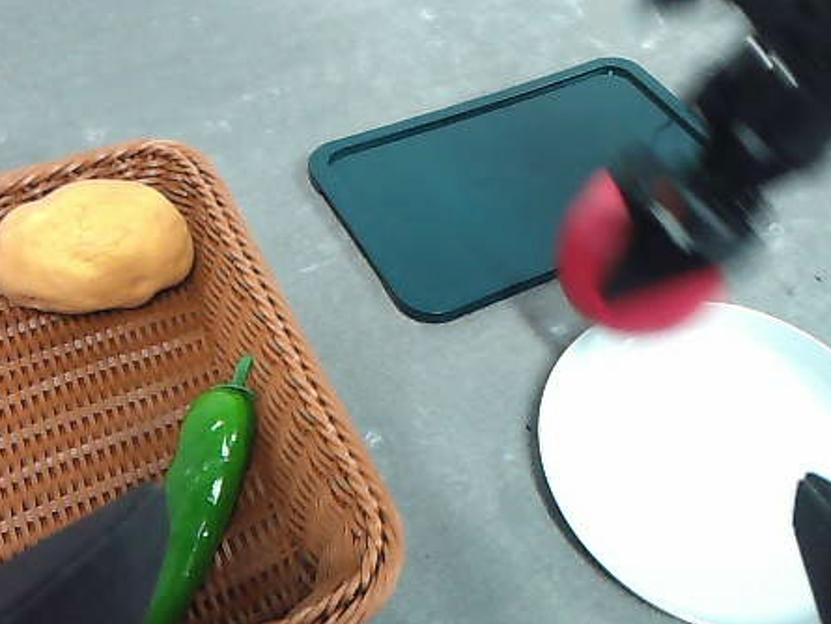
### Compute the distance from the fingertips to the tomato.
295 millimeters in a straight line.

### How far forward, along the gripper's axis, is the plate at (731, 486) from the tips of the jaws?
About 259 millimeters.

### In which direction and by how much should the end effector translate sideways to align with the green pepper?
121 millimeters left or so.

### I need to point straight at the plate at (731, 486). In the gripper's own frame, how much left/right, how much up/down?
You'd move 122 millimeters right and 165 millimeters down.

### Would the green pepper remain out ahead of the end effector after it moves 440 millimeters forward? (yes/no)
no

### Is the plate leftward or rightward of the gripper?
From what I can see, right.

